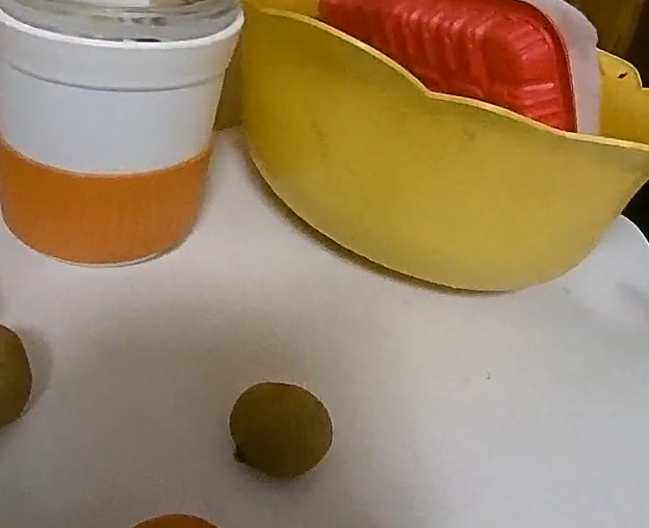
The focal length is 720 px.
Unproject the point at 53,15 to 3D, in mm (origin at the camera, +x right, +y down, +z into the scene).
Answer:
(-77, -78, 199)

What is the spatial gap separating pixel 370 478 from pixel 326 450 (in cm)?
2.3

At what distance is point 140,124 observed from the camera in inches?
8.60

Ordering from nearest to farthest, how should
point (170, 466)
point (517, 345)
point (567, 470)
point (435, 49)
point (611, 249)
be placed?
point (170, 466) < point (567, 470) < point (435, 49) < point (517, 345) < point (611, 249)

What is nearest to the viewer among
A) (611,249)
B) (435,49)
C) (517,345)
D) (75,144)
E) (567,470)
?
(75,144)

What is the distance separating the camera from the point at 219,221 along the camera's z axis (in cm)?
29.8

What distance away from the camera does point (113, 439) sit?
0.20 m

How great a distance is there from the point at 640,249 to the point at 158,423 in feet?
1.00

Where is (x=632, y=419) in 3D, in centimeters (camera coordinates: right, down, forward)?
(13.0, 5.7, 27.5)

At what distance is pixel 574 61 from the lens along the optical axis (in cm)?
23.1

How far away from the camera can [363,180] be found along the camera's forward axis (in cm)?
25.7

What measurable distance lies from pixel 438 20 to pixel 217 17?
3.47 inches

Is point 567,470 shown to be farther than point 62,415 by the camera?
Yes

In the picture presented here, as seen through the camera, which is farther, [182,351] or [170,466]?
[182,351]

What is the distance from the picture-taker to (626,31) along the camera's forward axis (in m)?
0.37

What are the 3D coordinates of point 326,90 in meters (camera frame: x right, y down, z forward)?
(0.002, -0.058, 0.236)

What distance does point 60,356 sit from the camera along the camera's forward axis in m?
0.22

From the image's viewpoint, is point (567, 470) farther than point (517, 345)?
No

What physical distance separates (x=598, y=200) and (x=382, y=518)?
5.53 inches

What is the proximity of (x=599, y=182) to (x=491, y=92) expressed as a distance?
0.159ft

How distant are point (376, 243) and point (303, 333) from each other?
1.87 inches

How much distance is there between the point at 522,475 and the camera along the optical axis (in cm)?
23.3

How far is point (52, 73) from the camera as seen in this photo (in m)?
0.20
